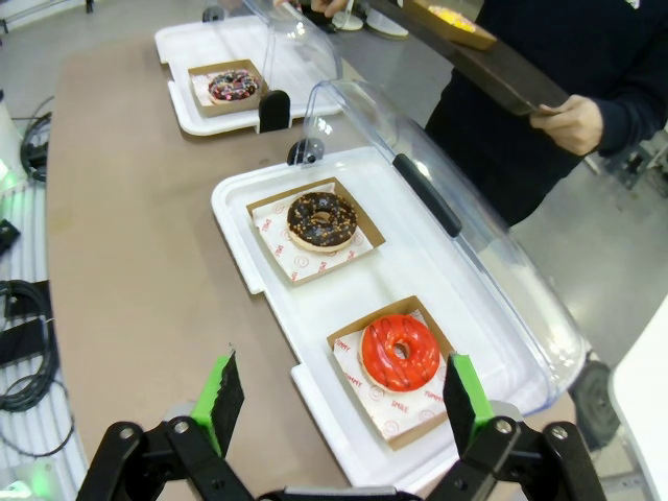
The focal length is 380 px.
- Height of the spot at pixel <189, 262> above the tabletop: 0.0 cm
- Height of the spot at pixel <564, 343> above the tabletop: 17.8 cm
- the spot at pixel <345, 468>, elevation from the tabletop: 2.0 cm
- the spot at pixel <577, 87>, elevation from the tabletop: 25.0 cm
